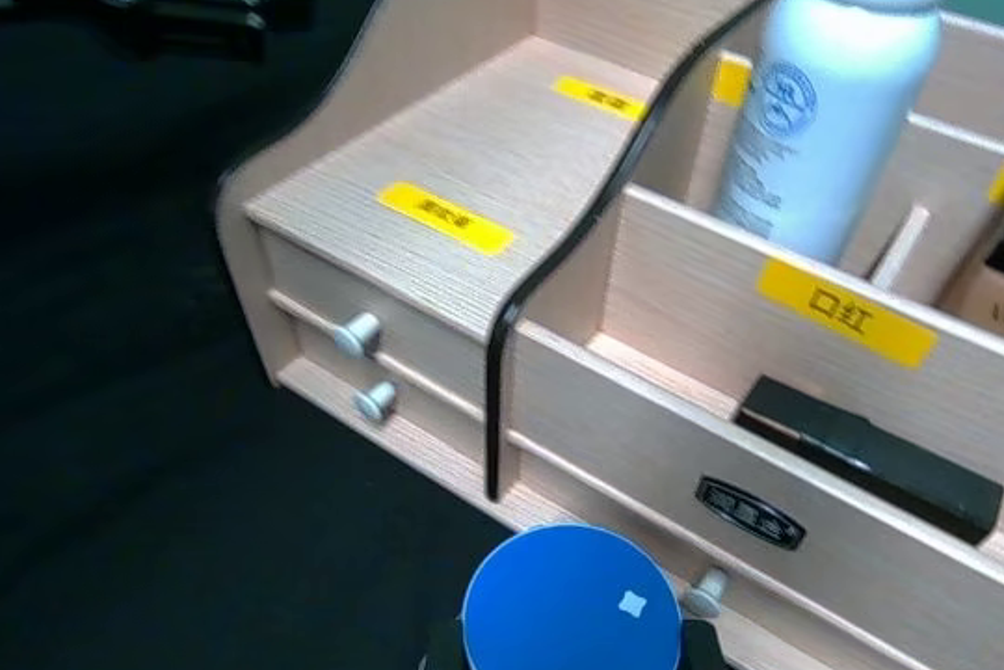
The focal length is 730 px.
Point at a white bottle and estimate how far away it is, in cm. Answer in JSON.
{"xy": [850, 38], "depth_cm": 17.2}
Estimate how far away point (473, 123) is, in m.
0.282
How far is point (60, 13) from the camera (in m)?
0.259
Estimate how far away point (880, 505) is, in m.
0.172
